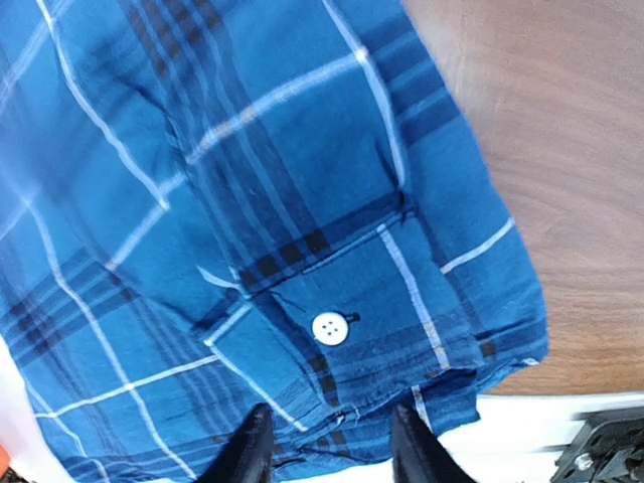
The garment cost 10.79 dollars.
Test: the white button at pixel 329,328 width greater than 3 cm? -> No.
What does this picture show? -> It shows a blue checked garment lying partly over a wood-grain surface, with dark gripper fingers at the bottom edge.
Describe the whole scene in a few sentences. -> A blue checked piece of clothing with white and dark lines lies crumpled, with a buttoned flap or cuff facing the camera. Part of a brown wood-grain surface shows on the right, with bright white areas near the bottom. Two dark gripper fingers reach in from the bottom edge.
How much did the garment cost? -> 10.79 dollars
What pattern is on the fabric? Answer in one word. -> Plaid
